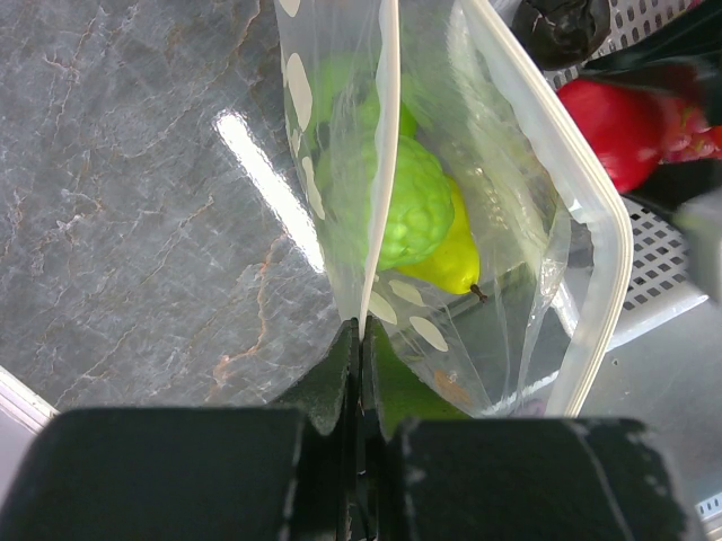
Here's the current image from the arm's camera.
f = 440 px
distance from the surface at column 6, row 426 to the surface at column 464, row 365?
422 millimetres
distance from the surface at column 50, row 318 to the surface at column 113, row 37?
222 millimetres
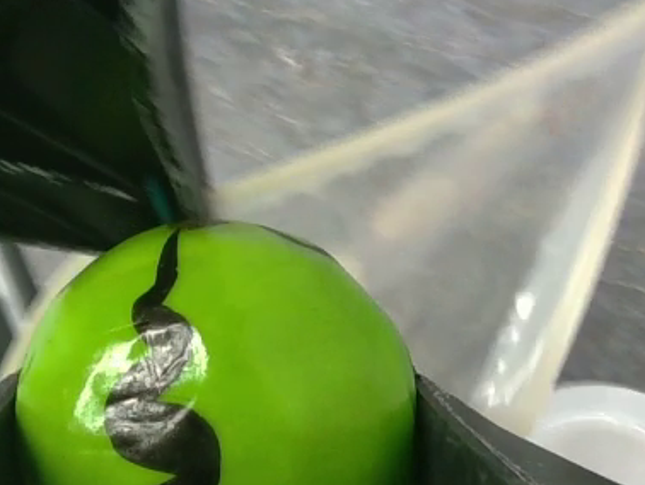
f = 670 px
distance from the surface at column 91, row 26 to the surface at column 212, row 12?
400 millimetres
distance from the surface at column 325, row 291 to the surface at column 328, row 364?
15 millimetres
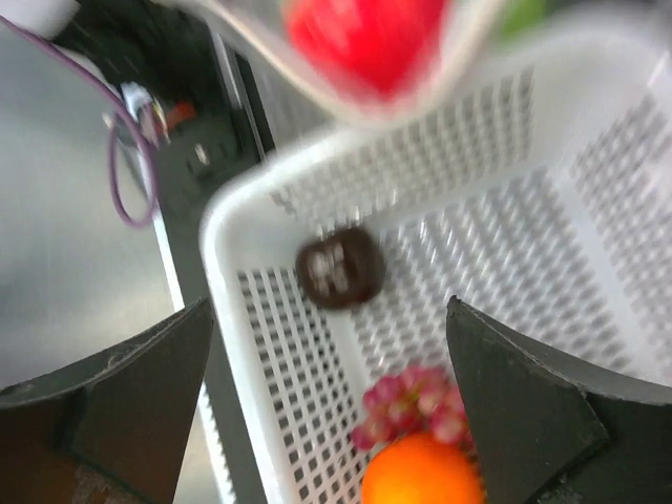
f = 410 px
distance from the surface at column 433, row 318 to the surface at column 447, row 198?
90 millimetres
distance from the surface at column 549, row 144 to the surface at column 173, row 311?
348 millimetres
